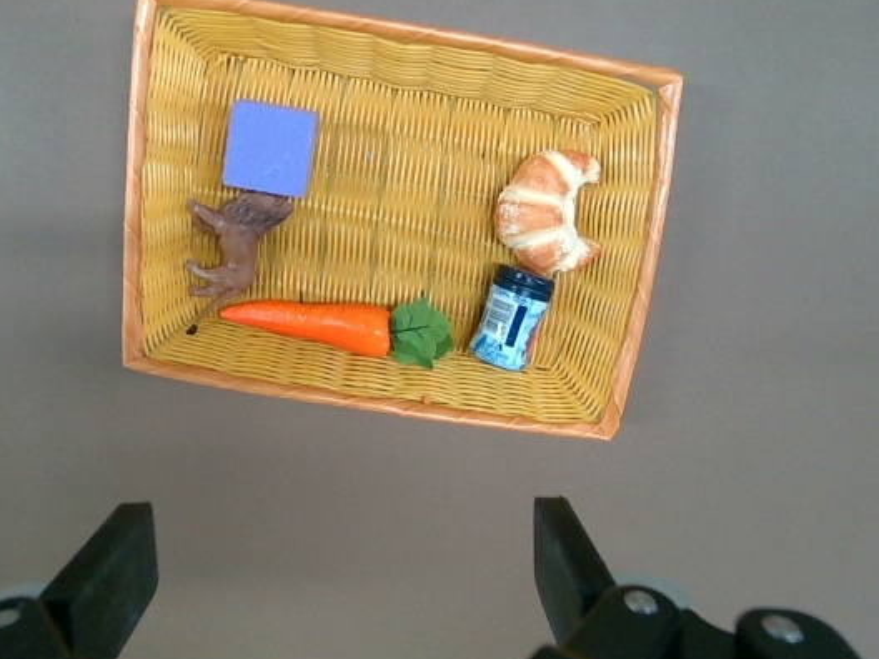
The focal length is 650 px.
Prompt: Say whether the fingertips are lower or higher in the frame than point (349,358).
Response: lower

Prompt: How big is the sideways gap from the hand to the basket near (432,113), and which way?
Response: right: 4.8 cm

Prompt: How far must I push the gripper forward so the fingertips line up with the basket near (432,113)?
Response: ~37.4 cm

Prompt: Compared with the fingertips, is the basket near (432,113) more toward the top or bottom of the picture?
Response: top

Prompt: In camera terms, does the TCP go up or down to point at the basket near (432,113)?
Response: up

